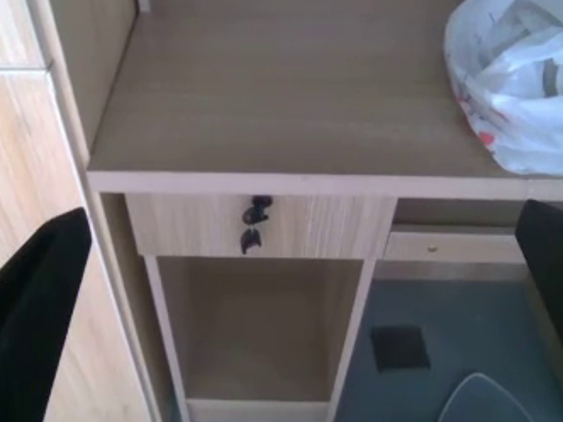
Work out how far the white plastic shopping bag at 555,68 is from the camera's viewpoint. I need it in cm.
It's roughly 52.5 cm from the lens.

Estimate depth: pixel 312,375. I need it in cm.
I'd say 94.2 cm.

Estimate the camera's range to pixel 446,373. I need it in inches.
Approximately 41.6 in.

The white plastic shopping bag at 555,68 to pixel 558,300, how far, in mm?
The distance is about 473 mm.

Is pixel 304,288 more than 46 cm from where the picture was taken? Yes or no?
yes

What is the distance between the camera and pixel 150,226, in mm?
Its depth is about 580 mm.

